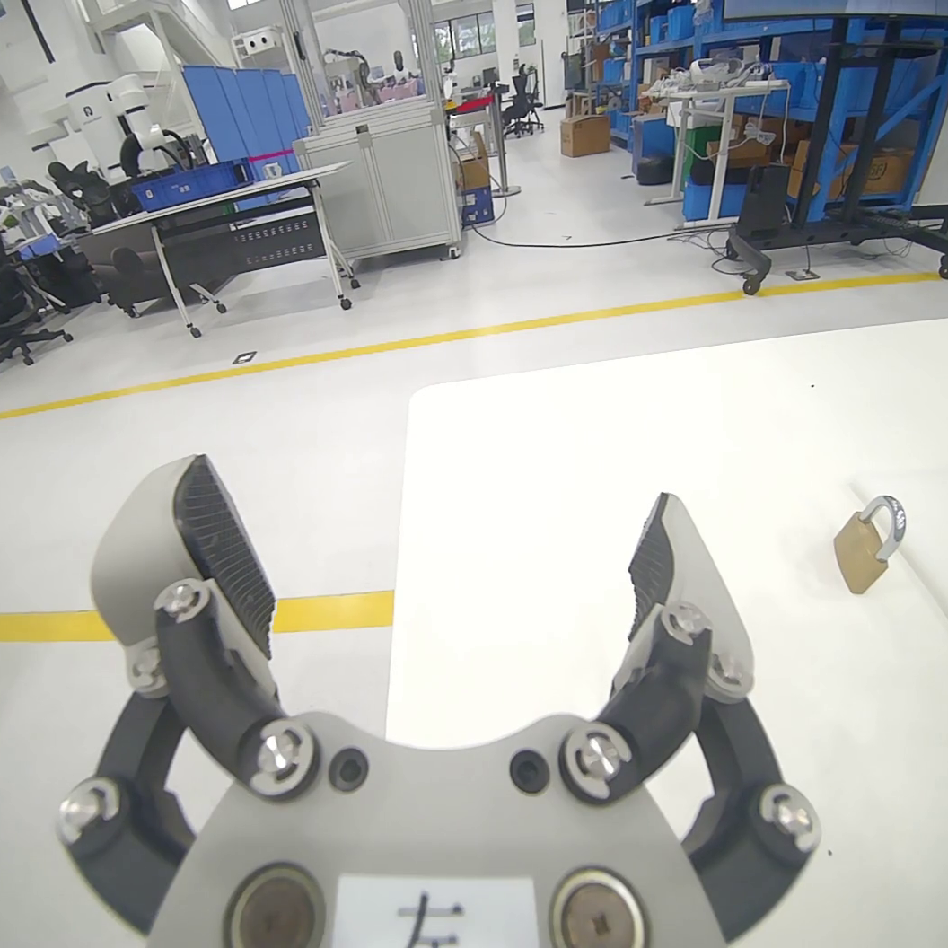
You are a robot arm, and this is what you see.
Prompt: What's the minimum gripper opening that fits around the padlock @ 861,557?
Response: 1.3 in

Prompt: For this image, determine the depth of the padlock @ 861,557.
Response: 10.3 in

